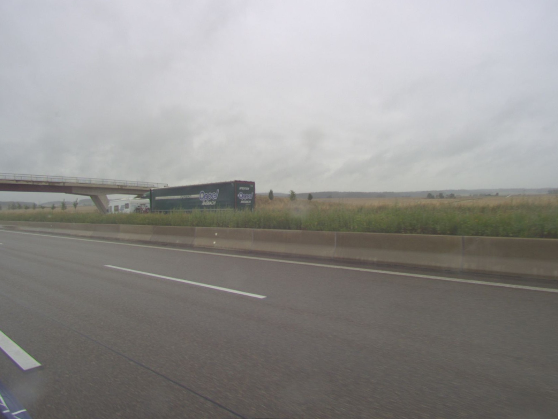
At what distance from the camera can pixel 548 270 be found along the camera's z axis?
7.50 metres

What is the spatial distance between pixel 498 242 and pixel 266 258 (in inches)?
242

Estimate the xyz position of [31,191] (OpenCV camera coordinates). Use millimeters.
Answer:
(-44665, -3121, 61203)

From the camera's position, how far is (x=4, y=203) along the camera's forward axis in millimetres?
10510

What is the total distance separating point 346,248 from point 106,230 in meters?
16.0

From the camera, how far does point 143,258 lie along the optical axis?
11.0 m

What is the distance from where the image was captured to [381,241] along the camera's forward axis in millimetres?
9884

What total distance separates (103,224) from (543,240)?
22.0 meters

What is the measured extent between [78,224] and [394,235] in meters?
22.1

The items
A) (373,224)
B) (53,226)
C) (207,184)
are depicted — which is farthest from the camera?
(207,184)

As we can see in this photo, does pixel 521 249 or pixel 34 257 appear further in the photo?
pixel 34 257

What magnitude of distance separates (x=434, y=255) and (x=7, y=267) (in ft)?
38.5

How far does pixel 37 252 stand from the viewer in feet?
43.5

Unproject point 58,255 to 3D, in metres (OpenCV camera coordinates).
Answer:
(-8.04, 1.62, 12.40)

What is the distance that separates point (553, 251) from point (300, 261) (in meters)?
6.38

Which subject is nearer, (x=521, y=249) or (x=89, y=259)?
(x=521, y=249)

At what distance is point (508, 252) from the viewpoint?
802 centimetres

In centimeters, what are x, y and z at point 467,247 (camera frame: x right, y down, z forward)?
(455, 90, 858)

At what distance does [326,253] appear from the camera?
10.8 metres

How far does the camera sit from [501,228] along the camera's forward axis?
8661 millimetres

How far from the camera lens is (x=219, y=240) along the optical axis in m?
14.1

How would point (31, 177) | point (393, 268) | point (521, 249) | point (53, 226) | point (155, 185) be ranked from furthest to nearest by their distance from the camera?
point (155, 185) → point (31, 177) → point (53, 226) → point (393, 268) → point (521, 249)

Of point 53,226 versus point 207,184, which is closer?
point 53,226
